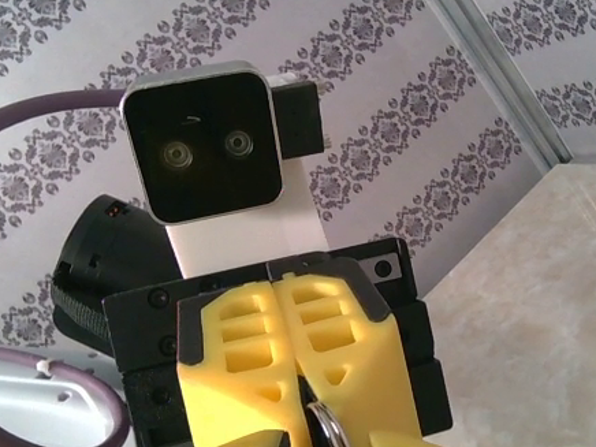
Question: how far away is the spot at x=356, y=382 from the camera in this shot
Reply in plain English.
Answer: The spot at x=356, y=382 sits 4.1 in from the camera.

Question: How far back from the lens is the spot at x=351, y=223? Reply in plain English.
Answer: From the viewpoint of this photo, the spot at x=351, y=223 is 30.9 in away.

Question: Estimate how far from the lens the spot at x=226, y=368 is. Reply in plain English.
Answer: From the viewpoint of this photo, the spot at x=226, y=368 is 4.5 in away.

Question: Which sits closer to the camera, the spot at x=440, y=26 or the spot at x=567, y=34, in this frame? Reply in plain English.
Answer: Looking at the spot at x=440, y=26 and the spot at x=567, y=34, the camera sits closer to the spot at x=567, y=34.

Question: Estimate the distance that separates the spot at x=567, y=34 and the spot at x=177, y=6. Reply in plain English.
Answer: The direct distance between the spot at x=567, y=34 and the spot at x=177, y=6 works out to 19.3 in.

